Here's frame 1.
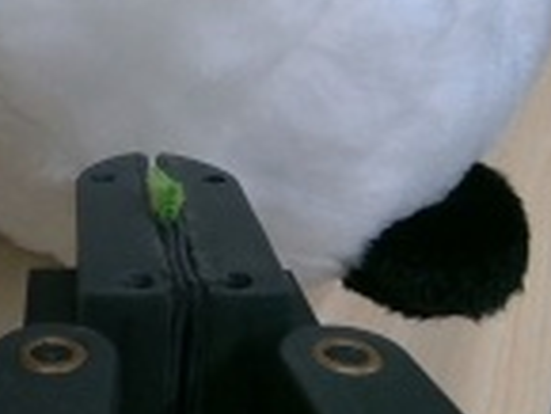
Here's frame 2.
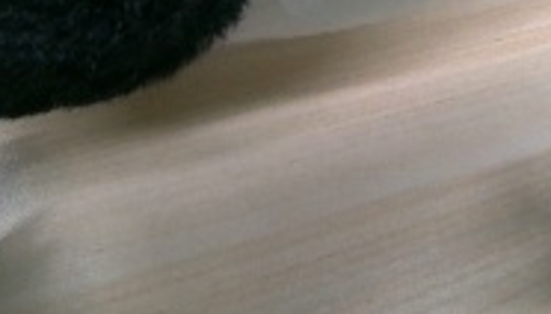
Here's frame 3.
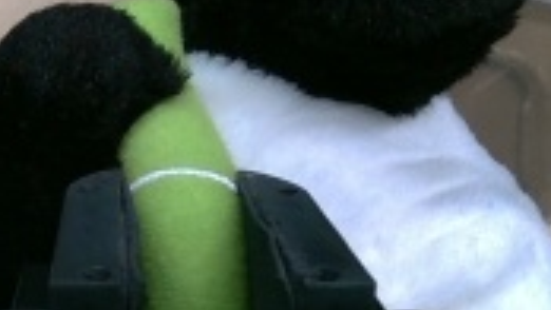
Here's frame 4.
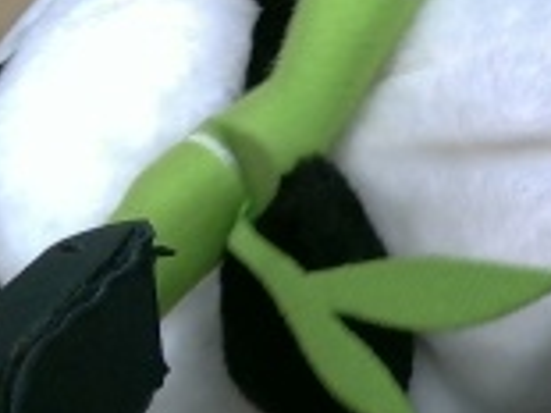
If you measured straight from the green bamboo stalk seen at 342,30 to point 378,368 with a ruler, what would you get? approximately 5.9 cm
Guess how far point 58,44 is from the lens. approximately 16.3 cm
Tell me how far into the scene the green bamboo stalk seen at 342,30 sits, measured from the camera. approximately 13.5 cm
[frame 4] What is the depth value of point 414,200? approximately 13.6 cm
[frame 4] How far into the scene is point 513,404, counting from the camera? approximately 12.5 cm
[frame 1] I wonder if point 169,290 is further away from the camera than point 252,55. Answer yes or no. no
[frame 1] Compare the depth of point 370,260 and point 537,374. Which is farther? point 537,374
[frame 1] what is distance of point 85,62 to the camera approximately 10.6 cm
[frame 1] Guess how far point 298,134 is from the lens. approximately 10.6 cm
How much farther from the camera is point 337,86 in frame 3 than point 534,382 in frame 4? 3.4 cm
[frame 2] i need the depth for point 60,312 approximately 9.3 cm
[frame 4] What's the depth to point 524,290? approximately 12.0 cm
